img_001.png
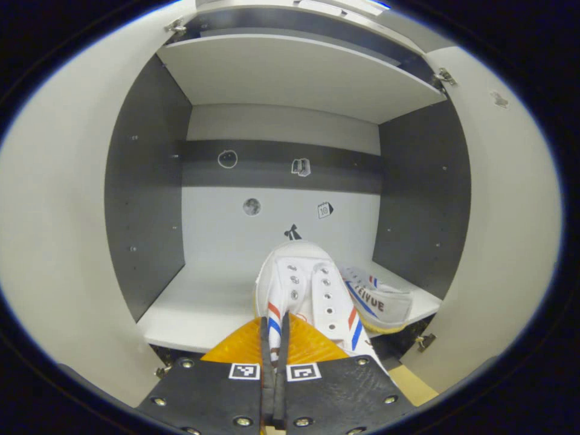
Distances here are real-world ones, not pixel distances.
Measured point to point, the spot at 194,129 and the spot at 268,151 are 14 cm apart.
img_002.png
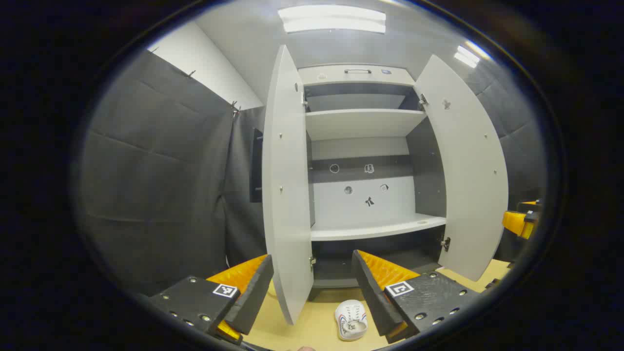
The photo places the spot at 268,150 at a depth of 23 cm.
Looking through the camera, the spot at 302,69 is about 59 cm away.
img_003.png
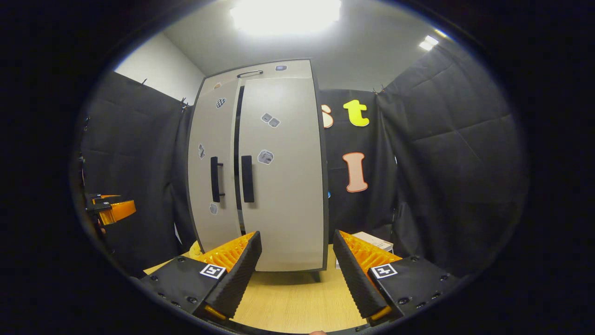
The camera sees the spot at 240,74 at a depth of 48 cm.
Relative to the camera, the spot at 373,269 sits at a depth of 6 cm.
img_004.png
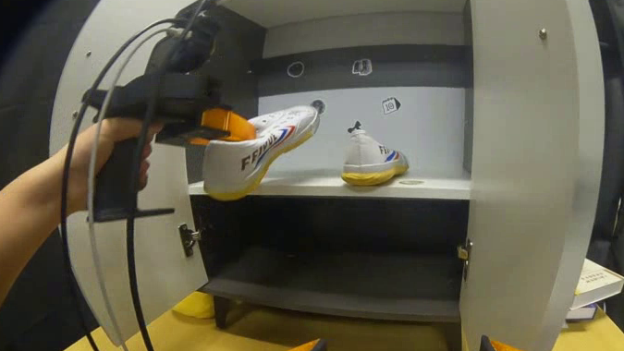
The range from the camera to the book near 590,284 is 36 cm.
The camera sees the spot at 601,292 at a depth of 34 cm.
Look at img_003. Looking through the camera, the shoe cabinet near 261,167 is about 41 cm away.
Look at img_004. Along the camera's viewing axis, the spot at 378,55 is 62 cm out.
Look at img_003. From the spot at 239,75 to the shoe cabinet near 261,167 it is 49 cm.
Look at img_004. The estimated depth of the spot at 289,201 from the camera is 70 cm.
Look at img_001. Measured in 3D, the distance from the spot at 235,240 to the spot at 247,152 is 17 cm.
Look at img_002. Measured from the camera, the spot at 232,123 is 102 cm away.
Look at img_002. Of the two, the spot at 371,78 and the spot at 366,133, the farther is the spot at 366,133.
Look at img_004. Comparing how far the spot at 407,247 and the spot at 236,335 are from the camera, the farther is the spot at 407,247.
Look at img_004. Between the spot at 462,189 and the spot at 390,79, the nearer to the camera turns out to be the spot at 462,189.
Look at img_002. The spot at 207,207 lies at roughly 84 cm from the camera.
